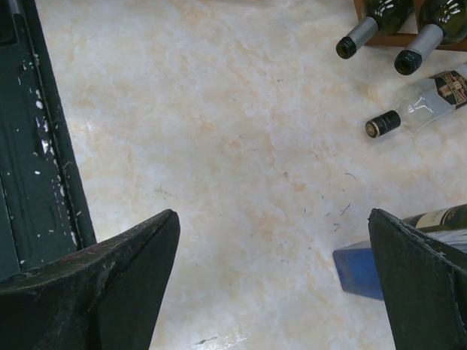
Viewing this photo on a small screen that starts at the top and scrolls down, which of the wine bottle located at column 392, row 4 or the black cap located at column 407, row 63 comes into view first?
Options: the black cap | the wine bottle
the wine bottle
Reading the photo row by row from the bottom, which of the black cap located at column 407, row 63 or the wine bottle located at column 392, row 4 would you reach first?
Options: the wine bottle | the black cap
the black cap
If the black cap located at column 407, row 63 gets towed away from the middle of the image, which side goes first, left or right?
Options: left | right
right
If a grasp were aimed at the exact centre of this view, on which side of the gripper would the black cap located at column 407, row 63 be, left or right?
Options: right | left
right
